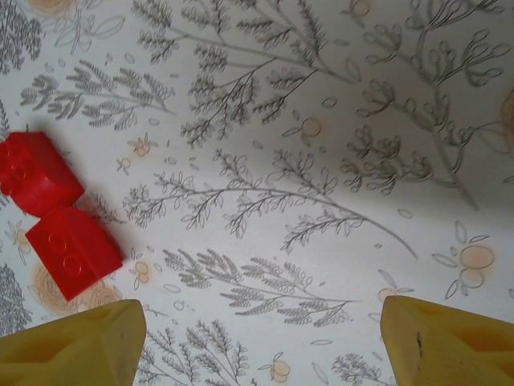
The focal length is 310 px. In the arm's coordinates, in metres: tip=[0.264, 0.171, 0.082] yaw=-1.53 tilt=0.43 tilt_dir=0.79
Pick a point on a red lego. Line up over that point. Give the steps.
Red lego: pixel (38, 180)
Going straight down, the gripper lands at: (302, 245)
Offset right in the picture ≈ -0.150 m
Offset up in the picture ≈ 0.034 m
Picture right, in the arm's axes = (cos(yaw), sin(yaw)) = (cos(-1.53), sin(-1.53)) = (0.041, -0.999)
Picture up, in the arm's axes = (-sin(yaw), cos(yaw)) = (0.999, 0.041)
Move = offset right × picture right + offset up × picture up = -0.150 × (0.041, -0.999) + 0.034 × (0.999, 0.041) = (0.028, 0.151) m
New position = tip + move = (0.264, 0.171) + (0.028, 0.151) = (0.292, 0.322) m
Length of the move = √(0.028² + 0.151²) = 0.154 m
Lined up to begin with (within 0.02 m)? 0.154 ≥ 0.02, so no
